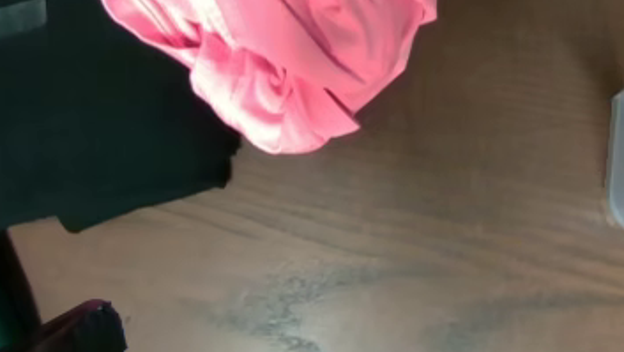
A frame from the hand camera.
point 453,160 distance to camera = 11.2 inches
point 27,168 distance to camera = 10.4 inches
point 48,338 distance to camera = 3.4 inches
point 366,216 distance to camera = 11.4 inches
